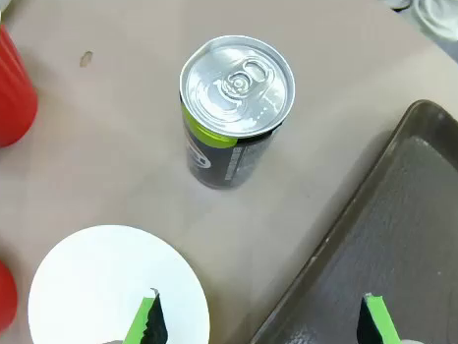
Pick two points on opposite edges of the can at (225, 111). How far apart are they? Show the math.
Actual span ≈ 4.6 cm
Edges: (183, 111), (288, 111)
Span in the image = 288 − 183 = 105 px
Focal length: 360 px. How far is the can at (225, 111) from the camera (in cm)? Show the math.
Distance = focal length × actual span ÷ span in the image = 360 × 4.6 ÷ 105 = 15.8 cm
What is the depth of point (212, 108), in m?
0.15
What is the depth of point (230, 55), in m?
0.15
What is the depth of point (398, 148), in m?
0.28
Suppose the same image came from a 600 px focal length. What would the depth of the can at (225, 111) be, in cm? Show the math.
Distance = focal length × actual span ÷ span in the image = 600 × 4.6 ÷ 105 = 26.3 cm
